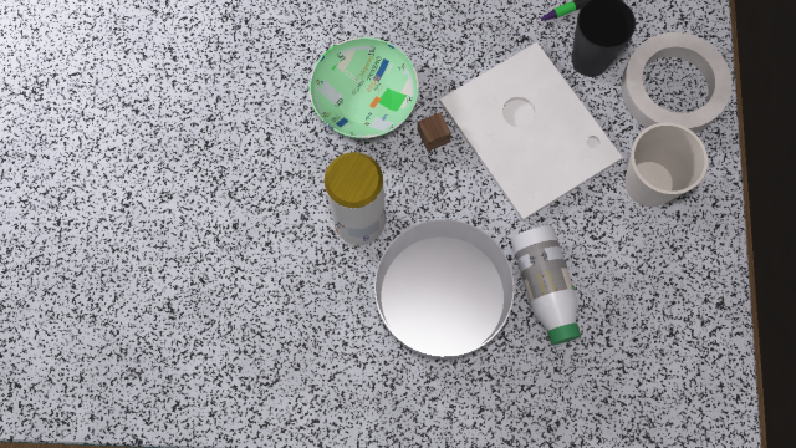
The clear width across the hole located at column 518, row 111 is 35 mm.
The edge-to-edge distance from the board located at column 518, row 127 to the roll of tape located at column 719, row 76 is 39 mm.
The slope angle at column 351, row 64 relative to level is 40°.
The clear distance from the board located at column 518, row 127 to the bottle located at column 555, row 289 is 21 mm.
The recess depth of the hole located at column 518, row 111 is 7 mm.
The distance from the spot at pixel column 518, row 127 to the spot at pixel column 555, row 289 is 187 mm.
